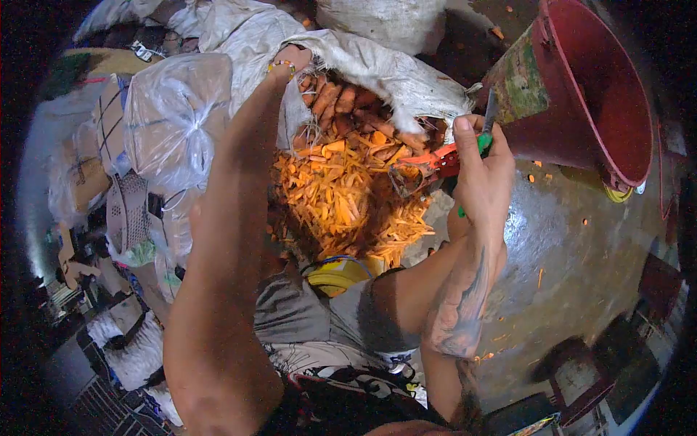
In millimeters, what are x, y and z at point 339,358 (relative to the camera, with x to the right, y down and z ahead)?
(-34, 255, 383)

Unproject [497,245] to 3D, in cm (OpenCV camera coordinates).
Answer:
(16.1, 1.9, 21.7)

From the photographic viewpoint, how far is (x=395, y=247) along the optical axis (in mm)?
766

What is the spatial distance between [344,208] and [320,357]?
1.208 ft

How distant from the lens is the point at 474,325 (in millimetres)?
267

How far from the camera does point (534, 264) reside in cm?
73.5

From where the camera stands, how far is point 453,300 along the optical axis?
0.271m

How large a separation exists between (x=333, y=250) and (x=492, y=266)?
1.791 ft

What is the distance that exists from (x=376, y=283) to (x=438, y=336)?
0.218 metres

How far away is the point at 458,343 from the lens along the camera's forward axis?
27.8cm

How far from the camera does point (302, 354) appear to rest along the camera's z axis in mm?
398

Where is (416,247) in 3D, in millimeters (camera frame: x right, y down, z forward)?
(223, 71, 807)

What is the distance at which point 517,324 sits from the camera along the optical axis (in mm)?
832

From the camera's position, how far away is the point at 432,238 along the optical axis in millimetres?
812

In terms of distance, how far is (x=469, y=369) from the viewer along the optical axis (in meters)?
0.261

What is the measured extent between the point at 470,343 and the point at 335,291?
369 mm
